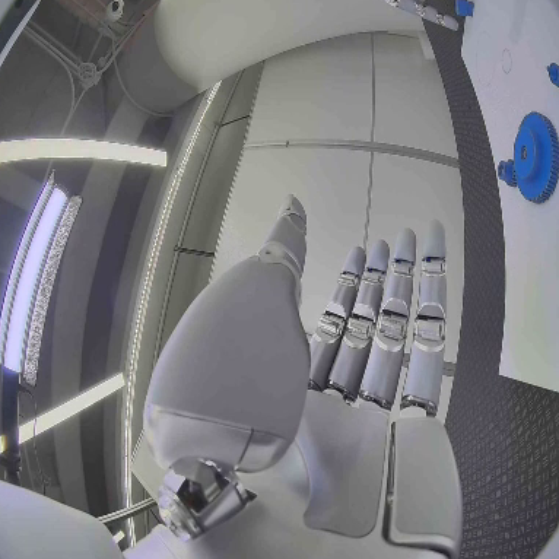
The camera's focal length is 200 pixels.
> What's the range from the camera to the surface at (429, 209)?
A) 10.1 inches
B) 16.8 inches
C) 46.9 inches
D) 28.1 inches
D)
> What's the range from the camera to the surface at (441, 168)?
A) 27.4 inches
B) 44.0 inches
A)
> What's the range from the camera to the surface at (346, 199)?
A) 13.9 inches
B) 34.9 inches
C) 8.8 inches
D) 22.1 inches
B)
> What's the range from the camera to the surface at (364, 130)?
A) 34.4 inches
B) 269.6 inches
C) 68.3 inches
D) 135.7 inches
A)
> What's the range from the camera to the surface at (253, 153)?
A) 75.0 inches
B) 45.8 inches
B)
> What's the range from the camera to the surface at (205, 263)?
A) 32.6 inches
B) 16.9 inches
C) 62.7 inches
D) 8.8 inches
C)
